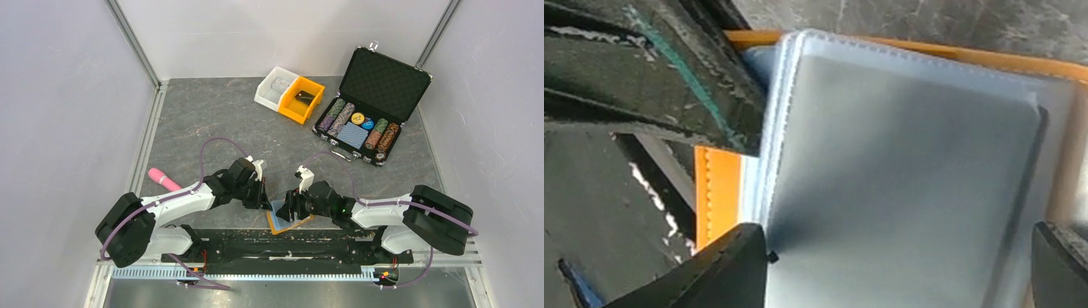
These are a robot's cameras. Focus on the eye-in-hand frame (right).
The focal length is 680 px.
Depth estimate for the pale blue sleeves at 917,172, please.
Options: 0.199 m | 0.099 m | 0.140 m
0.140 m
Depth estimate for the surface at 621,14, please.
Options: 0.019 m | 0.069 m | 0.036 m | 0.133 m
0.133 m
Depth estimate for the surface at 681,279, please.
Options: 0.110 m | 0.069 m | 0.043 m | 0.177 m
0.110 m
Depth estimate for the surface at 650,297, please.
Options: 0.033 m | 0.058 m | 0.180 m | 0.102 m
0.102 m
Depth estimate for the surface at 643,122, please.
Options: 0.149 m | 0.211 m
0.149 m
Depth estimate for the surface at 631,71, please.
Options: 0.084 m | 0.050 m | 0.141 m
0.141 m
